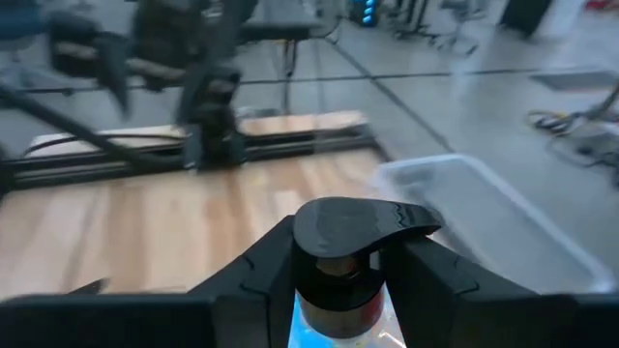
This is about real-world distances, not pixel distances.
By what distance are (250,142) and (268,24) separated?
52.2cm

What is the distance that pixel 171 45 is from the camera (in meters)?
0.38

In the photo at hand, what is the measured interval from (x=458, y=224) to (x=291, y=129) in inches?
16.85

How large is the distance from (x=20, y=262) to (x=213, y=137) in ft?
1.10

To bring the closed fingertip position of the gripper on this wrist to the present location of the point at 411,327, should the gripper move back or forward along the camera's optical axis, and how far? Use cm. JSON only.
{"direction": "back", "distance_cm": 3.0}

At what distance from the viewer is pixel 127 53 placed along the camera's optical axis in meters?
0.35

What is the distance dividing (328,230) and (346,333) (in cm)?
3.2

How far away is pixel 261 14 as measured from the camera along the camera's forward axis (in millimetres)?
1081

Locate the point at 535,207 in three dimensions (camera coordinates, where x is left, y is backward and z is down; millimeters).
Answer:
(-1375, -1882, 198)

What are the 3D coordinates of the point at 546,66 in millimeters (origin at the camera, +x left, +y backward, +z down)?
(-2967, -3856, -1357)

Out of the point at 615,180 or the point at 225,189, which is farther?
the point at 615,180

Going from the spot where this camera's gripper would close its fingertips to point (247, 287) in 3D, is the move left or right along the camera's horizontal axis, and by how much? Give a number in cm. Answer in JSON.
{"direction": "left", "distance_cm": 2.2}

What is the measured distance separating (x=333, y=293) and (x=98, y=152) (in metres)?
0.64

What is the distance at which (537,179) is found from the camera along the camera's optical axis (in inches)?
82.44

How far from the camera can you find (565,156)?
2.35 meters

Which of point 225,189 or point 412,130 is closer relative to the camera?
point 225,189

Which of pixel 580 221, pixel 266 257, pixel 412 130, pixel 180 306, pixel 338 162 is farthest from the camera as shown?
pixel 412 130

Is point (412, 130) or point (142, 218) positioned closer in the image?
point (142, 218)

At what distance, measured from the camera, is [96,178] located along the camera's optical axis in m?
0.55

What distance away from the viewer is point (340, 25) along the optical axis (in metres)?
4.64

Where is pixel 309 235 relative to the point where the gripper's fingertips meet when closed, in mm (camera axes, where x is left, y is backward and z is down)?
(10, 23, -2)

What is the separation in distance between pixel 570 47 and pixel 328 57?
3.70 metres

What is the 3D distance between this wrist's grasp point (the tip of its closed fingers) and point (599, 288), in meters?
0.38

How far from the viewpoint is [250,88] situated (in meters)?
2.82

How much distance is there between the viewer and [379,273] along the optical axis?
3.62 inches

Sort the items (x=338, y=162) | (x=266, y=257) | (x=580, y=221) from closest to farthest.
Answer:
(x=266, y=257) < (x=338, y=162) < (x=580, y=221)

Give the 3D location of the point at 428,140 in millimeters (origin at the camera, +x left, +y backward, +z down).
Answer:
(-915, -2383, -262)
